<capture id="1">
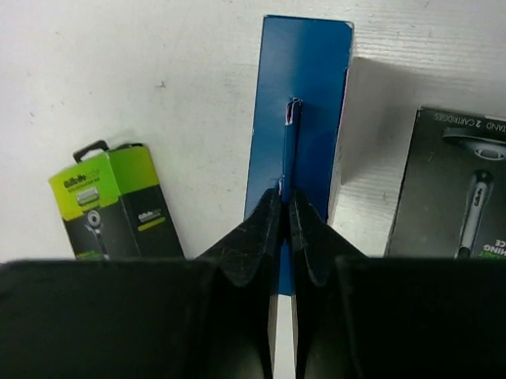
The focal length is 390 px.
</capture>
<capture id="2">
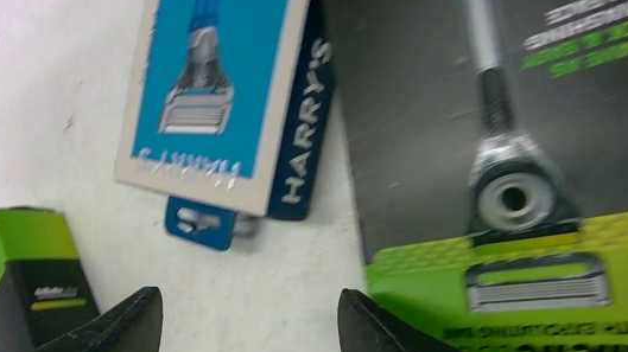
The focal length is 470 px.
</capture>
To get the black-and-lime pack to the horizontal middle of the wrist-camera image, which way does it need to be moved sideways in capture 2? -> right
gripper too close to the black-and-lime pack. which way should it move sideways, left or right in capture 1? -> right
